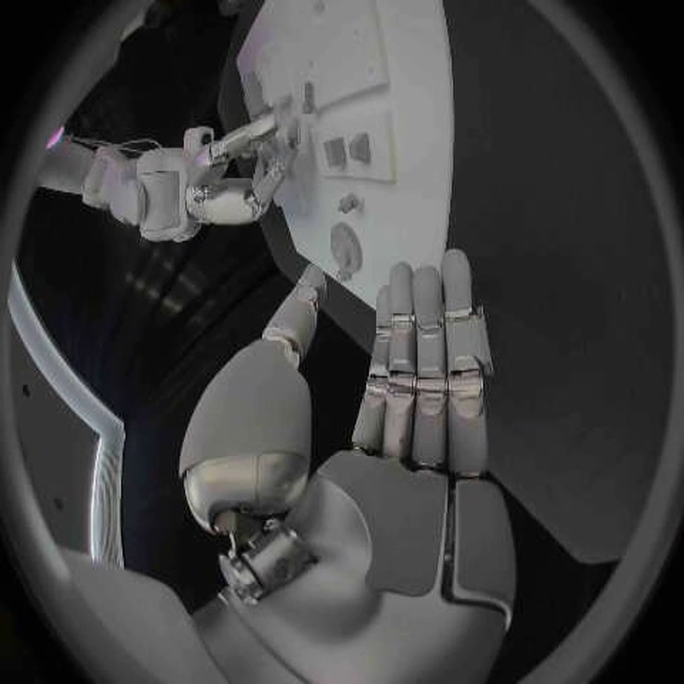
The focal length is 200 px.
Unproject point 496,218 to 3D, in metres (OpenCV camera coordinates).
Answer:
(0.108, -0.070, 0.100)

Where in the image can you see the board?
[365,73]

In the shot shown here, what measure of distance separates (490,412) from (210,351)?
60.26 inches

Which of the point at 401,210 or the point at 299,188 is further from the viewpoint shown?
the point at 299,188

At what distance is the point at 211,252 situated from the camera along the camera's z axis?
3.651ft

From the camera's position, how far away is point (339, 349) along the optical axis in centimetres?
97.4

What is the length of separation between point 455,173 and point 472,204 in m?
0.02

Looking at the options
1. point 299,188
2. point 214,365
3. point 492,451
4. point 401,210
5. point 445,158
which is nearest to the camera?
point 445,158

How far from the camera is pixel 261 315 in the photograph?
1.24 meters

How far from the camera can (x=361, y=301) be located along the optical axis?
349mm

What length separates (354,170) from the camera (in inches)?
6.60

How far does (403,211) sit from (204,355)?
1.50m

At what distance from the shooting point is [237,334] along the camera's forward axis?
1.20 metres

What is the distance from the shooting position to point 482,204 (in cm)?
10.3

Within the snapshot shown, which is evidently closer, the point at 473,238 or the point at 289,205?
the point at 473,238

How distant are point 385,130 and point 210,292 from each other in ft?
5.09

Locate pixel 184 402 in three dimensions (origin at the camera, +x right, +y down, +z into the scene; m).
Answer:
(-1.077, 0.326, 0.997)

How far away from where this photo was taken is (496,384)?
173 mm
